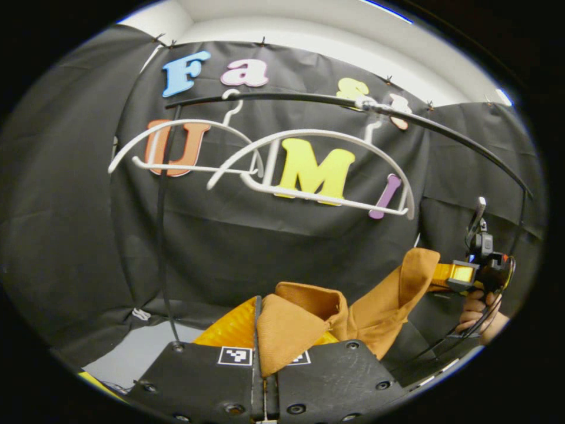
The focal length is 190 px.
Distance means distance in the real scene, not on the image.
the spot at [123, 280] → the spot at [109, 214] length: 38 centimetres
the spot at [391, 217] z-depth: 81 centimetres
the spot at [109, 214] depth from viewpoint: 55 centimetres
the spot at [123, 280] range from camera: 60 centimetres
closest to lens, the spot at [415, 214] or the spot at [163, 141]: the spot at [163, 141]
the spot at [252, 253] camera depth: 76 centimetres
